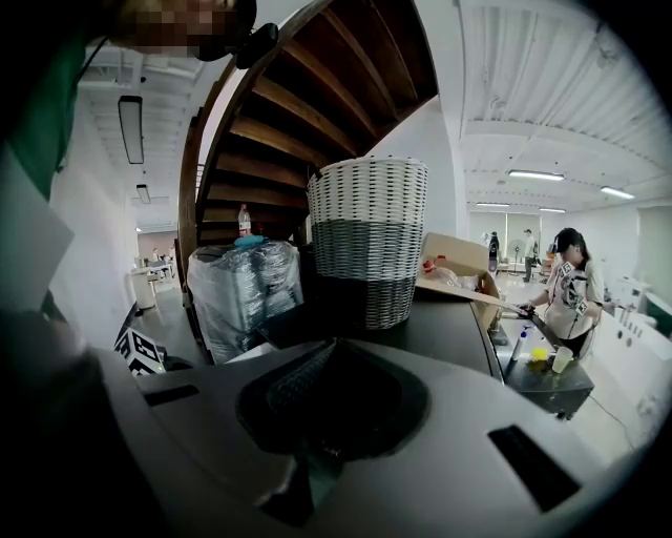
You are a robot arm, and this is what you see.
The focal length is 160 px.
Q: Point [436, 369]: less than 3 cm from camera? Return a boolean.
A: false
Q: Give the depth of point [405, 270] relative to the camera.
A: roughly 38.2 cm
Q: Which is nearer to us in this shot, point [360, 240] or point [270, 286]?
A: point [360, 240]
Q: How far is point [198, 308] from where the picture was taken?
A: roughly 76.4 cm
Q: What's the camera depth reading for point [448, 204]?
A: roughly 126.4 cm
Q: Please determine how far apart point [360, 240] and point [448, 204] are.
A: roughly 142.3 cm
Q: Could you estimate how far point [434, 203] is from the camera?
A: roughly 131.8 cm
